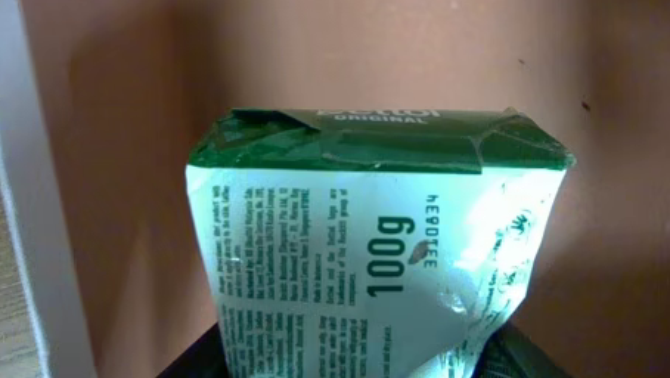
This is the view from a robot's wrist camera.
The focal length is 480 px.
Tell me how far into the scene the green-and-white packet at pixel (381,262) sits, measured from the camera. (in cm) Use a full sentence.
The distance from the camera to the green-and-white packet at pixel (381,262) is 6.9 centimetres.
How much deeper does point (76,316) sit in the image than point (229,231) in cm? Use a full sentence.
Subtracting the depth of point (229,231) from that of point (76,316) gives 2.6 centimetres.
i need the depth for point (241,239)
(in cm) Use a full sentence.
The range from the camera to point (241,239) is 6.8 centimetres.
How far is point (577,45) from where the picture was taken in cm? Use a full sentence.
Point (577,45) appears at a camera distance of 15.8 centimetres.
How far do you reckon point (229,231) is from the green-and-white packet at pixel (381,262) in cm? Use a full sentence.
The straight-line distance between point (229,231) and the green-and-white packet at pixel (381,262) is 2.2 centimetres.
What distance separates point (425,145) from the camera in cm? Use a full sentence.
The distance between the lens and point (425,145) is 6.8 centimetres.
Point (76,316) and point (489,346): distance in cm? Use a full sentence.
The Euclidean distance from point (76,316) to point (489,346) measures 7.5 centimetres.
Tell me the distance from the camera to point (489,346). (in cm) Use a full sentence.
The camera's distance to point (489,346) comes out to 7.9 centimetres.
